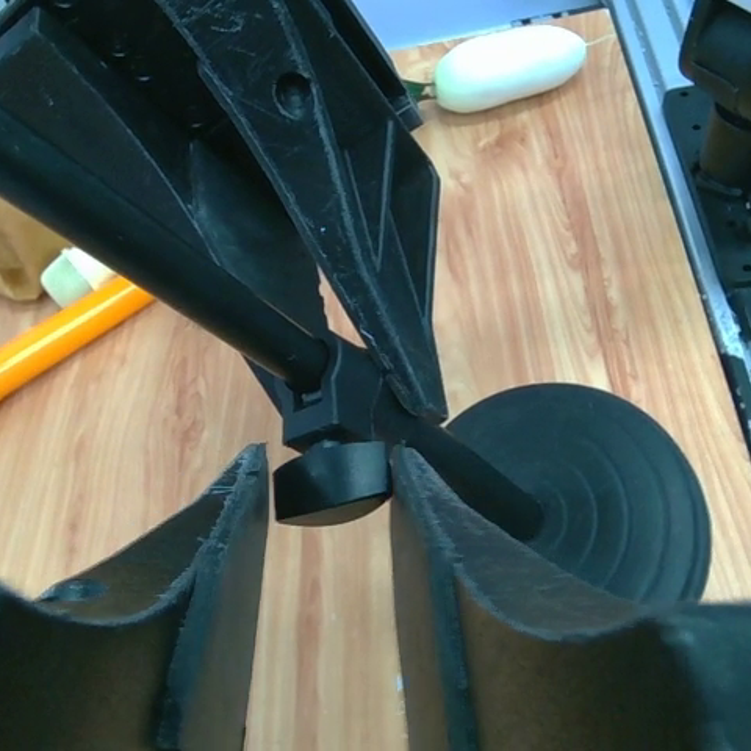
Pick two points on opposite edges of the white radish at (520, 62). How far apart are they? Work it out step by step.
True size ≈ 12.9 cm
Opposite edges: (433, 87), (584, 44)
Size in the image = sqrt((584 - 433)^2 + (87 - 44)^2) = 157 px
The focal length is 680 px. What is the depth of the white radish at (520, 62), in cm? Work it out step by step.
Distance = focal length * true size / size in the image = 680 * 12.9 / 157 = 55.9 cm
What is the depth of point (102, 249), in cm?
11.3
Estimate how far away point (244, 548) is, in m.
0.090
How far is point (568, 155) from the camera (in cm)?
54.8
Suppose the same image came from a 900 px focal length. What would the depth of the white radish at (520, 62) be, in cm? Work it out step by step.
Distance = focal length * true size / size in the image = 900 * 12.9 / 157 = 73.9 cm
